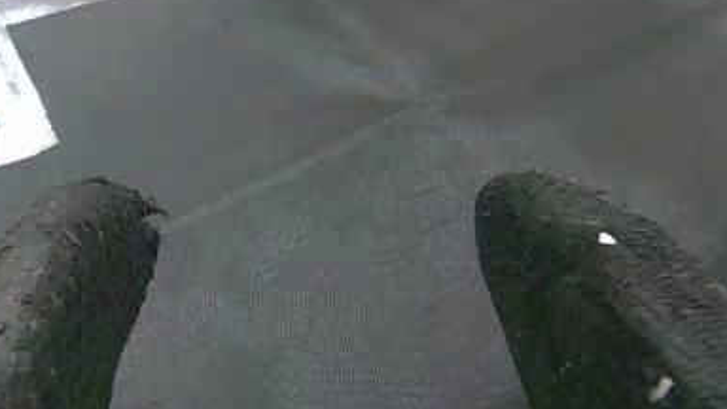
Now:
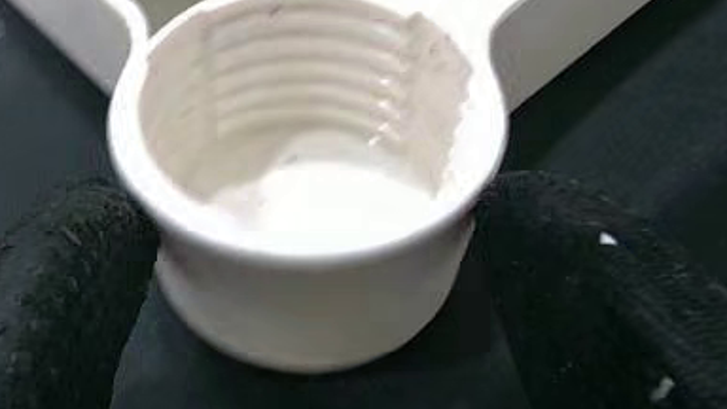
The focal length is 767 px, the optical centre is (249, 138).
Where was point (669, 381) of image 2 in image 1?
on the gripper
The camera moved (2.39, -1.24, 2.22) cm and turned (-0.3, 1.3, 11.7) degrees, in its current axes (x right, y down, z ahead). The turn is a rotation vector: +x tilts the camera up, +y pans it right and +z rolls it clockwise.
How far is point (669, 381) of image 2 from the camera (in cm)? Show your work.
Match in image 1: it moves with the camera, so can't triangulate
Estimated depth: about 6.2 cm
